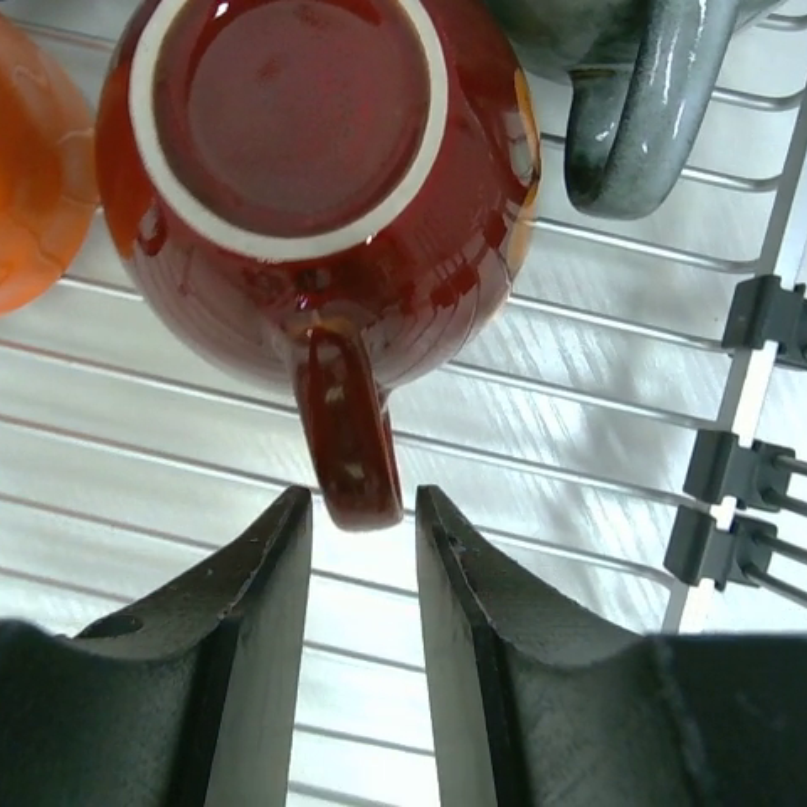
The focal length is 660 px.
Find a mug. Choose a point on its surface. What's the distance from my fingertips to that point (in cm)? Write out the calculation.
Where the fingertips would meet: at (361, 498), depth ≈ 14.9 cm
Mug: at (320, 163), depth ≈ 11.5 cm
Forward = object depth - fingertip depth = 11.5 - 14.9 = -3.4 cm
Right of the fingertips ≈ -0.6 cm
Down from the fingertips ≈ -6.3 cm
Total distance = √(forward² + right² + down²) = √((-3.4)² + (-0.6)² + (-6.3)²) = 7.2 cm
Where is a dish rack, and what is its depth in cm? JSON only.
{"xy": [59, 458], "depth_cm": 24.3}
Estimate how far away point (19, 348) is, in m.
0.238
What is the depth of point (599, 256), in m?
0.227
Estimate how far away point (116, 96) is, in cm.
12.6
